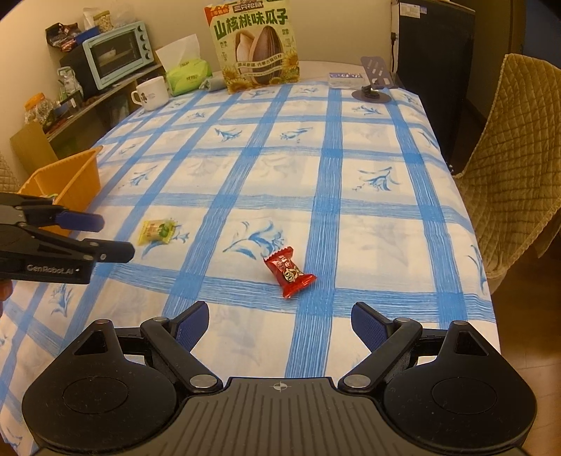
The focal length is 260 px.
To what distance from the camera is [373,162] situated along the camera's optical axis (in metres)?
0.316

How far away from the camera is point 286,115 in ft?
1.428

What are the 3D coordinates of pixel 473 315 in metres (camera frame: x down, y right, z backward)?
(0.061, 0.163, -0.170)

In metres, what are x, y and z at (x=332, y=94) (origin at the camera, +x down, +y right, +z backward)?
(-0.317, 0.112, -0.492)

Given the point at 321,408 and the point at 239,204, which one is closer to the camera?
the point at 321,408

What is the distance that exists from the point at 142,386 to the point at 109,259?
0.165m

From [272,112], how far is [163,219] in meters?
0.298

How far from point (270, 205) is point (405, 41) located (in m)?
0.861

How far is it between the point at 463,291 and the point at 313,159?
241mm

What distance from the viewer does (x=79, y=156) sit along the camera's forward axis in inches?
13.32

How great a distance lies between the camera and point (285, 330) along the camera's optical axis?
193 millimetres

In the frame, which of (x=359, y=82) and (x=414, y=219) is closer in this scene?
(x=414, y=219)

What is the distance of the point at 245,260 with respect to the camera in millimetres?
240

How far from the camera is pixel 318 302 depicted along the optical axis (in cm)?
20.5

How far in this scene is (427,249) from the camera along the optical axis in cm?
22.1

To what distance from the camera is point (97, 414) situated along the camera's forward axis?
0.121ft

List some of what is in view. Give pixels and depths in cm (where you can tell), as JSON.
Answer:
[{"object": "green tissue pack", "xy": [188, 74], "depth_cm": 62.3}, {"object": "red wrapped snack", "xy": [289, 274], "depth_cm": 20.6}, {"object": "orange basket", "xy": [70, 179]}, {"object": "large sunflower-seed bag", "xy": [256, 46], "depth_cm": 48.2}, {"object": "yellow-green wrapped snack", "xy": [156, 230], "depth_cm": 26.7}, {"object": "phone stand", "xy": [373, 81], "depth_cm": 42.6}]

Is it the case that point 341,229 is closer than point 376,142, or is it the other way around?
point 341,229
